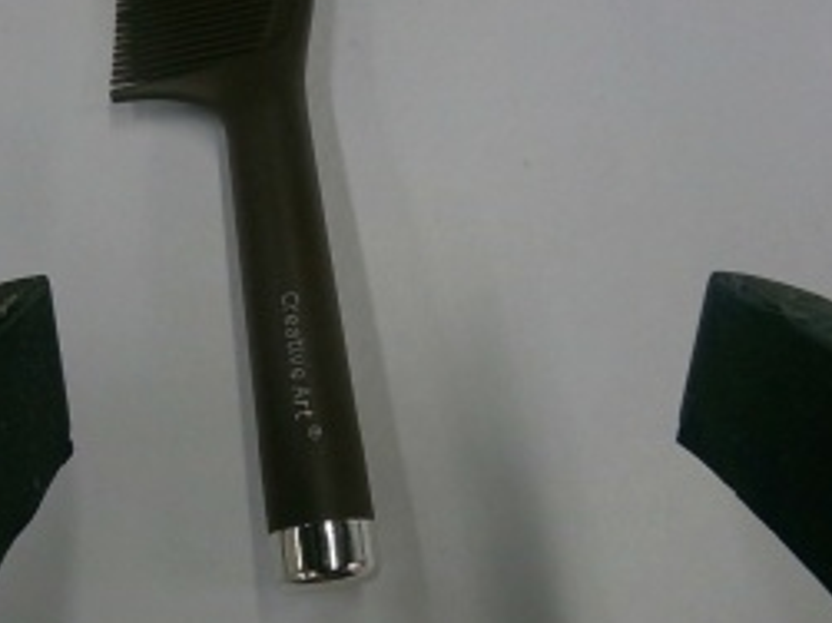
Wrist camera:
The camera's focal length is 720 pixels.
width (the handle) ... 0.018 m.
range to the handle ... 0.129 m.
